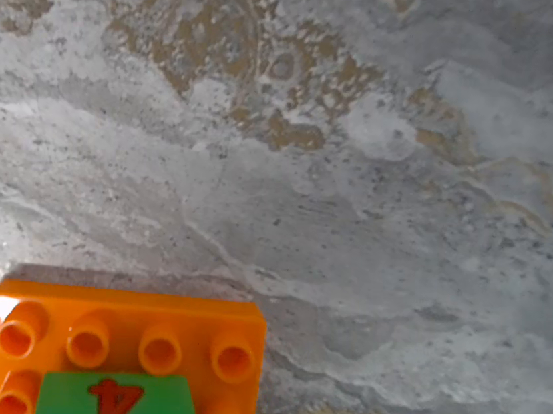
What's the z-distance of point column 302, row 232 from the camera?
11.6 centimetres

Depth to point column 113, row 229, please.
10.3 centimetres

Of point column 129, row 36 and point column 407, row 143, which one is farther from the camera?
point column 407, row 143

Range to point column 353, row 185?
11.7 centimetres

